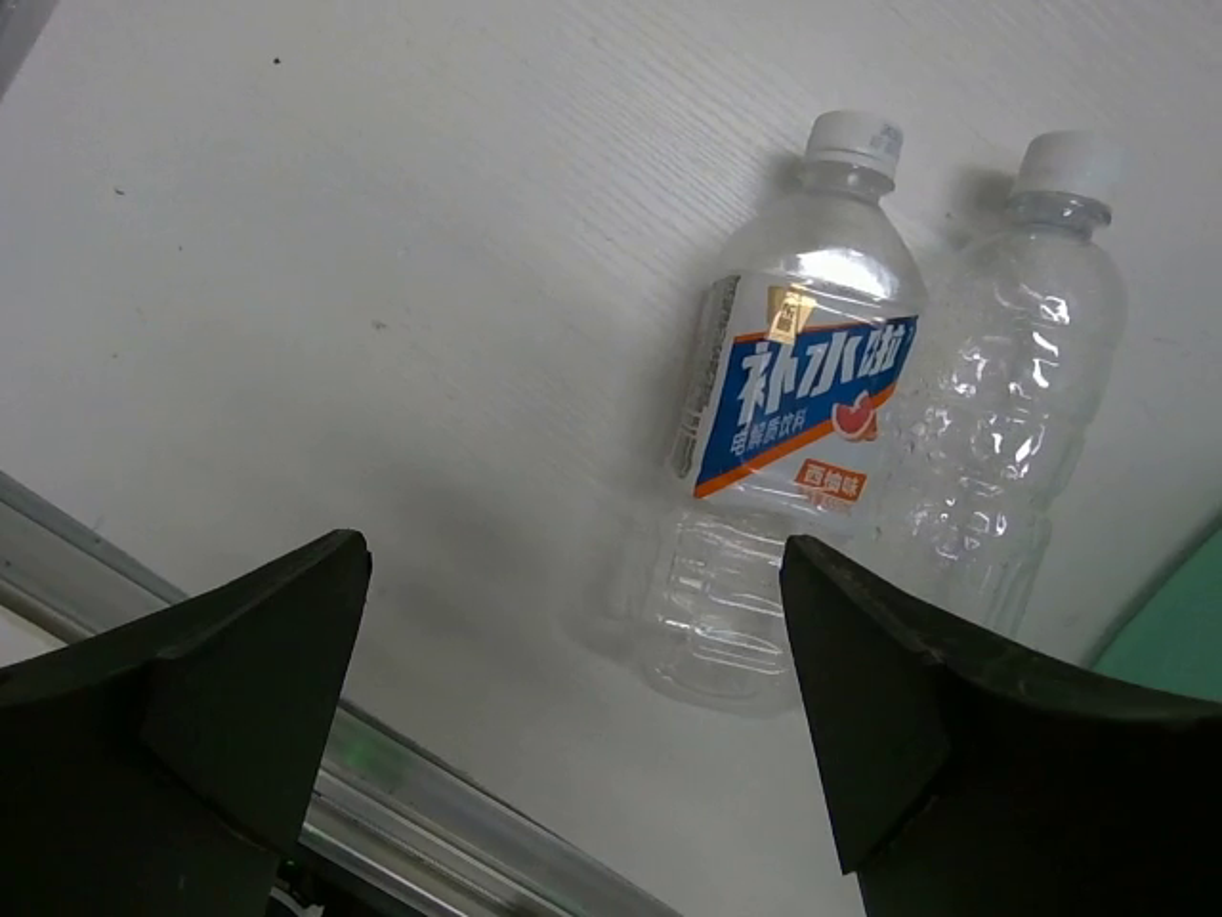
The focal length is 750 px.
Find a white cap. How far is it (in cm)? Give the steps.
Pixel: (860, 138)
Edges: (812, 131), (898, 150)
Size in pixels = √((898 - 812)² + (150 - 131)²) = 88 px
Physical size ≈ 2.7 cm
Distance = focal length · physical size / size in pixels = 750 · 2.7 / 88 = 23.0 cm
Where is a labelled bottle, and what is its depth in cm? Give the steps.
Pixel: (816, 297)
Edges: (693, 699), (871, 116)
Size in pixels = √((871 - 693)² + (699 - 116)²) = 610 px
Physical size ≈ 19.1 cm
Distance = focal length · physical size / size in pixels = 750 · 19.1 / 610 = 23.5 cm
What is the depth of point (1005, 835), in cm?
6.8
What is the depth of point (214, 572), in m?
0.296
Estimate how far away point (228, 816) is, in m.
0.097
